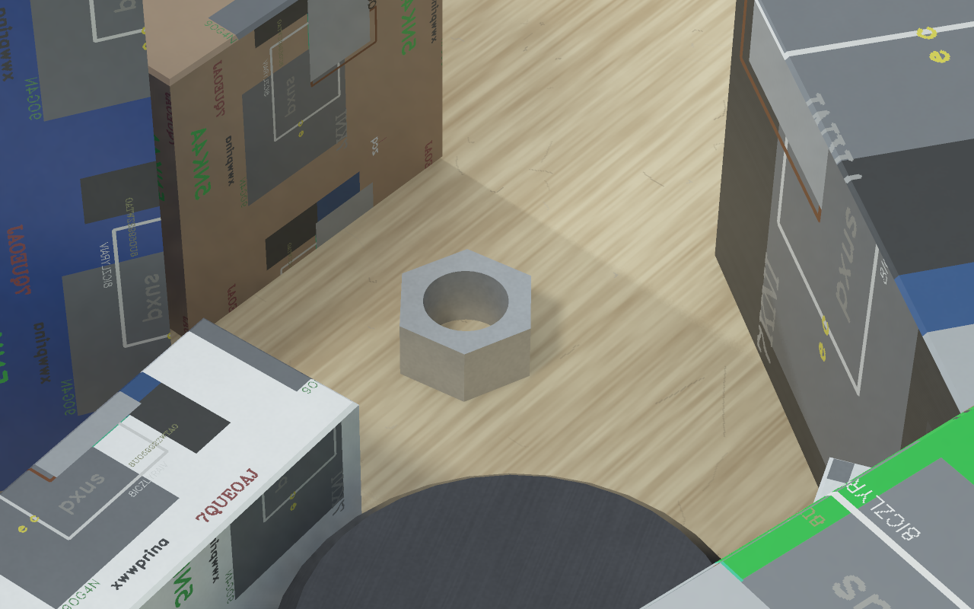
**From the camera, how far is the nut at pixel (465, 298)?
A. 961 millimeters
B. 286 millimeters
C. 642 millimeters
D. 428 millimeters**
C

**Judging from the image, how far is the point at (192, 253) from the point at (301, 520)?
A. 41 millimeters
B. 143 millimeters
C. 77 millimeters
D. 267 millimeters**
C

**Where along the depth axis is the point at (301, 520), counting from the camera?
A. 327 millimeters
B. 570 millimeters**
B

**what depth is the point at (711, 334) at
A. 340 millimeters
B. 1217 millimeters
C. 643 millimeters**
C

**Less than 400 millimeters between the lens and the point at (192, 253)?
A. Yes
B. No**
B

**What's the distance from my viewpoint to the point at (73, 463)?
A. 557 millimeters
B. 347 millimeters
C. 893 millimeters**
A

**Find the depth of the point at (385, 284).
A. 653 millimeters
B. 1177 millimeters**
A

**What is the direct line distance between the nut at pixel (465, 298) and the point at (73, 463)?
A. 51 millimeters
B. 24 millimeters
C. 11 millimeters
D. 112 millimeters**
D

